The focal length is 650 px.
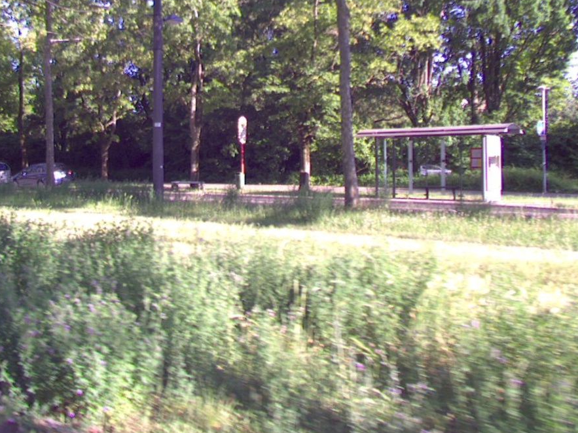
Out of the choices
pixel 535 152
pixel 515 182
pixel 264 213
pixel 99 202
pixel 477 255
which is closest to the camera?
pixel 477 255

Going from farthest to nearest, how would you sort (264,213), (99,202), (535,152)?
(535,152) > (99,202) > (264,213)

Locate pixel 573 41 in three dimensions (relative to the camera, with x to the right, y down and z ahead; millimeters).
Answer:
(13473, -8177, 31943)

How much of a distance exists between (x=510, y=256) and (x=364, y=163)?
31.0m

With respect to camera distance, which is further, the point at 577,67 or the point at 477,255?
the point at 577,67

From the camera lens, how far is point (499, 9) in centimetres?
2939

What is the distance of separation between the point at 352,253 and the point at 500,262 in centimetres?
202

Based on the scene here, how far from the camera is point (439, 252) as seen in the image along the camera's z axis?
924cm

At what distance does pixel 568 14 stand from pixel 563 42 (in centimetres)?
133

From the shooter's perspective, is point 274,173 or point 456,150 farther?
point 274,173

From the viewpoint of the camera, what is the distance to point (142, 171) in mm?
49114

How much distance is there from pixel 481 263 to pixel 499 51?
1107 inches

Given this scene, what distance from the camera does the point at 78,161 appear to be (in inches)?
2015

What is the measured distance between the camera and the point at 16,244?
7817mm

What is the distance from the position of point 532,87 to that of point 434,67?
4.79 m

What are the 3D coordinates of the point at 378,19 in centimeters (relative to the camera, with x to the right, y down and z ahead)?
(394, -848, 2882)

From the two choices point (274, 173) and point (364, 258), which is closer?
point (364, 258)

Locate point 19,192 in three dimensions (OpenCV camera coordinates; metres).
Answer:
(-10.05, -0.84, 23.52)

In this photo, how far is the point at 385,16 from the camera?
3118cm

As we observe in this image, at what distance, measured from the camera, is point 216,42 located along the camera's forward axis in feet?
115

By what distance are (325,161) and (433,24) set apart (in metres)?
17.5

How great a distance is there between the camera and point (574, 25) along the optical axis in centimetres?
3268

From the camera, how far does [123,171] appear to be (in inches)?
2060
